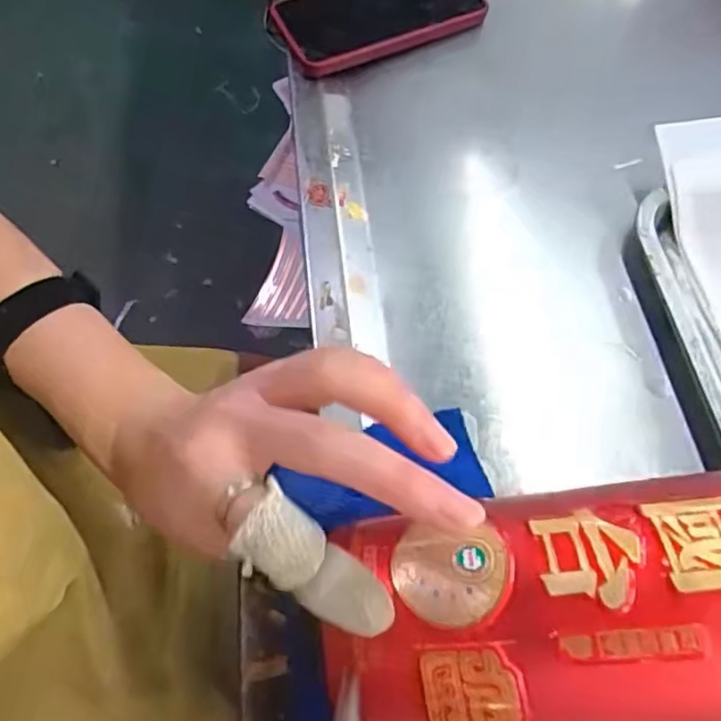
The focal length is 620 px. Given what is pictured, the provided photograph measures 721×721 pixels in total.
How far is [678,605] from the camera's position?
20.3 cm

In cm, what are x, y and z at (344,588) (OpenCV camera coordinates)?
(-0.6, 7.2, 21.2)

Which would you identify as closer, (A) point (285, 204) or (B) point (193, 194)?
(A) point (285, 204)

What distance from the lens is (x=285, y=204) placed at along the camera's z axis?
0.747 meters

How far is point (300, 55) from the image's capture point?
458 millimetres

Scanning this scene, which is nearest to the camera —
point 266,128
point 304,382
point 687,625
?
point 687,625

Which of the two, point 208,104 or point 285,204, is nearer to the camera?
point 285,204

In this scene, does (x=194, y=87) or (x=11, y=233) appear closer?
(x=11, y=233)

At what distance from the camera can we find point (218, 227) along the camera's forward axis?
1.652 meters

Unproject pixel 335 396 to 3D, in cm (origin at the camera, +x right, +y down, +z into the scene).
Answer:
(-1.0, 1.2, 23.0)

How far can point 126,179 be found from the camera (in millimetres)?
1796

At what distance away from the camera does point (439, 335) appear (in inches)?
15.18

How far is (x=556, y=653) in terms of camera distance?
20.6cm

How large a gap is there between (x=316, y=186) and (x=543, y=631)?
0.312 meters

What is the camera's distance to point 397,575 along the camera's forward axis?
0.225 m

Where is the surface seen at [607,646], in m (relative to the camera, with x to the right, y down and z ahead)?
(0.071, 0.083, 0.203)

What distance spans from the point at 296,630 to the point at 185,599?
83 mm

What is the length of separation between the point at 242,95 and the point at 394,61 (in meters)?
1.043

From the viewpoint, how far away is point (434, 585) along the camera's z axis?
0.720 feet

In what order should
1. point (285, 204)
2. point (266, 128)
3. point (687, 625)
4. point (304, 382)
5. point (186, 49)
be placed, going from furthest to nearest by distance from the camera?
1. point (186, 49)
2. point (266, 128)
3. point (285, 204)
4. point (304, 382)
5. point (687, 625)

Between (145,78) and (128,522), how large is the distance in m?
1.747

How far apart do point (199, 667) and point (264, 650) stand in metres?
0.062

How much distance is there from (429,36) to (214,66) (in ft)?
3.895
